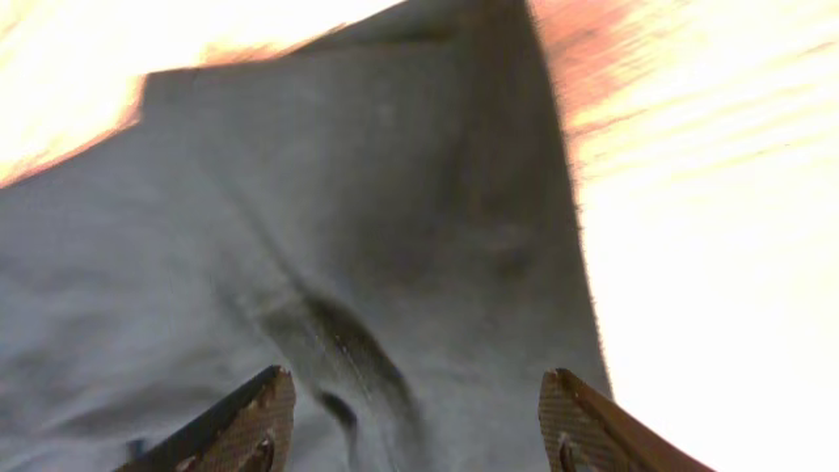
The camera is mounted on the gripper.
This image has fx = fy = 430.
<question>fingers to the dark fabric at <376, 138> how far
Reply in plain English.</question>
<answer>8.6 cm from the fingertips.</answer>
